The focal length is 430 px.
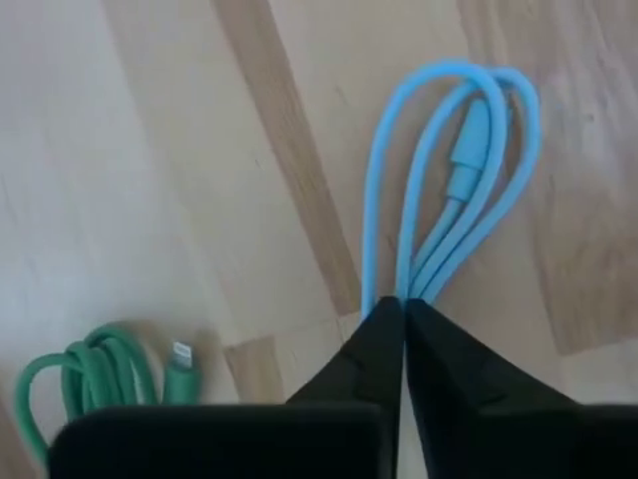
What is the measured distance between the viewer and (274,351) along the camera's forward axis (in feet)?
0.38

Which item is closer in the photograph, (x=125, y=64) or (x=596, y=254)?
(x=596, y=254)

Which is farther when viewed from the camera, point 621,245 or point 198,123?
point 198,123

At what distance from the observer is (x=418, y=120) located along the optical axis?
9.6 cm

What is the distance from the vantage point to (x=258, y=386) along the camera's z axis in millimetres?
120

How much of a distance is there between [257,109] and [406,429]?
89mm

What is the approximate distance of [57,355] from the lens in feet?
0.43

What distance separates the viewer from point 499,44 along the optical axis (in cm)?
8.9

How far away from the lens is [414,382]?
0.09 meters

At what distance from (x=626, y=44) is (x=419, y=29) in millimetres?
43

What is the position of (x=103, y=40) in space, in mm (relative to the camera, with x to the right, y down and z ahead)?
(-55, -50, 115)

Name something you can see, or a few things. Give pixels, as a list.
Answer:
- bundled light-blue cable [448, 180]

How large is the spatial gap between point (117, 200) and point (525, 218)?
10.5 cm

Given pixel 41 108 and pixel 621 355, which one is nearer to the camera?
pixel 621 355

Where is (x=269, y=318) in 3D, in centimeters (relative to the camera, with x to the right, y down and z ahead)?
(-1.3, 2.1, 11.5)

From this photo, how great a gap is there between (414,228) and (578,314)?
43 millimetres

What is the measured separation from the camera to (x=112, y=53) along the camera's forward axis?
0.377 feet

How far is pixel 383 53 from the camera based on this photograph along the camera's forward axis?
0.10 metres
